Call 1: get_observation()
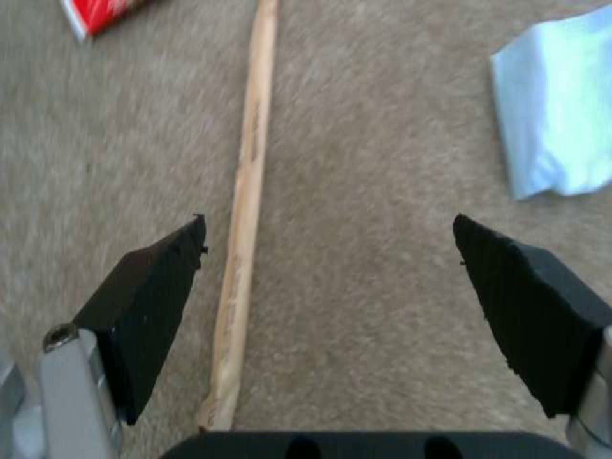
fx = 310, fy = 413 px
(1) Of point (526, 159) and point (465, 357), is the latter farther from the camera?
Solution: no
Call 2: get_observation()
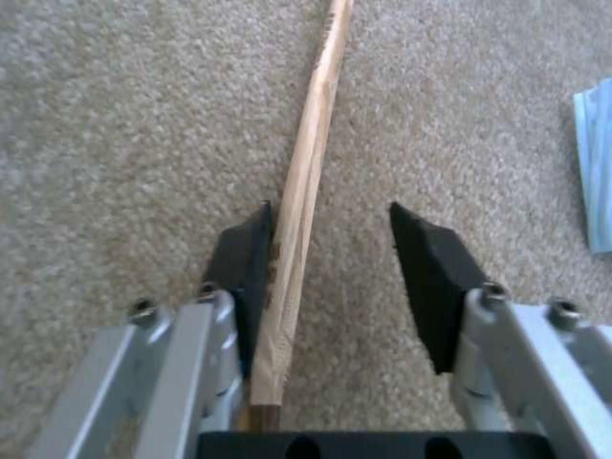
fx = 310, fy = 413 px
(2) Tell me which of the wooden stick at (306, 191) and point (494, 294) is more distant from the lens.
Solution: wooden stick at (306, 191)
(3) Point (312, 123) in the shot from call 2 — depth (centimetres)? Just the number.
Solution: 14.6
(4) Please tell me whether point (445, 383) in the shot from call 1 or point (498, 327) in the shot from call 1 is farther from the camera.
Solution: point (445, 383) in the shot from call 1
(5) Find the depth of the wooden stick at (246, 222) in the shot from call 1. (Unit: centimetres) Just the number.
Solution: 19.0
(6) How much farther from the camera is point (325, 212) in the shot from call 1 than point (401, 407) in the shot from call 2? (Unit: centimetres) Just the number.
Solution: 7.9
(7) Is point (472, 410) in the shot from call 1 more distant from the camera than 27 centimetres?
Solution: no
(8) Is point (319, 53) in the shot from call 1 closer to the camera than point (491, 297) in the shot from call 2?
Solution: no
